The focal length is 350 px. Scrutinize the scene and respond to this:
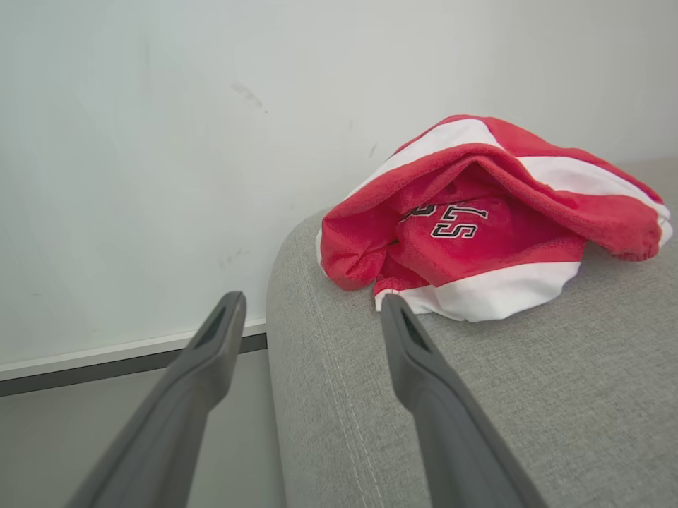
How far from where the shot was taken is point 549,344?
0.183 meters

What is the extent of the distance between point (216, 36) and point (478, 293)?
392mm

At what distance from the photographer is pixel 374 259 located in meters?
0.238

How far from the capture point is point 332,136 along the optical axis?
475 millimetres

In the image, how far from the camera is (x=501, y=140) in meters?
0.224

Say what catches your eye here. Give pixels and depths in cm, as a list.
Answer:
- pale wall (78, 176): 41.0 cm
- grey seat (573, 396): 15.8 cm

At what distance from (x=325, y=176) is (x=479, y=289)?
1.167 ft

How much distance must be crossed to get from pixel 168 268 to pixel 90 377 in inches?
10.65

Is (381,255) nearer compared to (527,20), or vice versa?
(381,255)

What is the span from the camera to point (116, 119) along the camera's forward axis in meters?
0.395

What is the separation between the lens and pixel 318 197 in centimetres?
51.5

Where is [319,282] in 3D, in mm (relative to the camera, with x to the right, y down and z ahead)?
(-17, 23, 276)

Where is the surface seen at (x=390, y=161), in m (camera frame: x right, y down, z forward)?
(0.031, -0.058, 0.225)

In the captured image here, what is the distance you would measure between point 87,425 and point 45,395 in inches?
4.74

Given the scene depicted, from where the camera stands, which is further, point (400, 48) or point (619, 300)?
point (400, 48)

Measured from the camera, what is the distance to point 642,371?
163 millimetres

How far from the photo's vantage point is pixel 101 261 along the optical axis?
18.50 inches

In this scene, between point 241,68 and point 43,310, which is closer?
point 241,68
